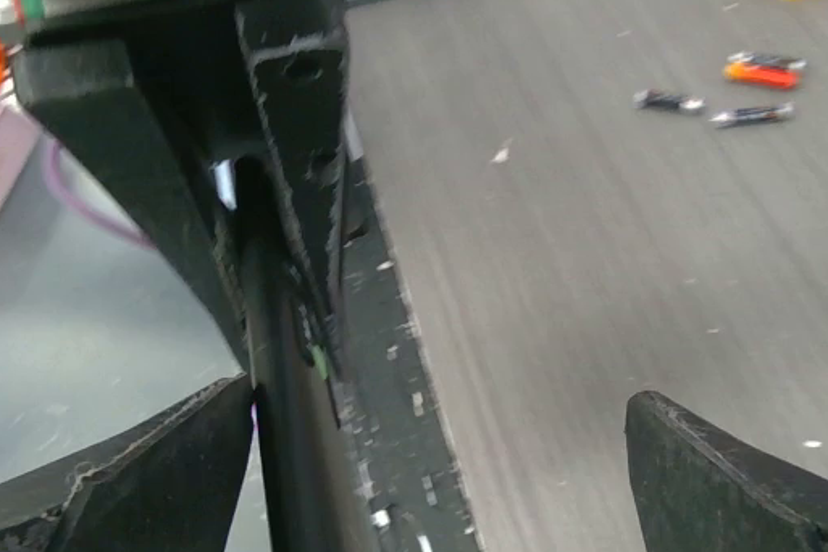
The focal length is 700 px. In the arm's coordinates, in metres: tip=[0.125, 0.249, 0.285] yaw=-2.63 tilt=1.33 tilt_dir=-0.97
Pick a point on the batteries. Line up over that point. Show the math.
Batteries: at (757, 71)
Spot straight below the gripper: (615, 545)
Gap right in the picture ~ 0.120 m
Gap up in the picture ~ 0.286 m
Picture right, in the arm's axes = (cos(yaw), sin(yaw)) = (cos(-2.63), sin(-2.63)) = (-0.872, -0.490)
Picture up, in the arm's axes = (-sin(yaw), cos(yaw)) = (0.490, -0.872)
Move = gap right * picture right + gap up * picture up = 0.120 * (-0.872, -0.490) + 0.286 * (0.490, -0.872) = (0.035, -0.308) m
Target = tip + move = (0.125, 0.249) + (0.035, -0.308) = (0.160, -0.059) m
Distance to move = sqrt(0.035**2 + (-0.308)**2) = 0.310 m
Lined up before moving (within 0.02 m)? 0.310 >= 0.02, so no
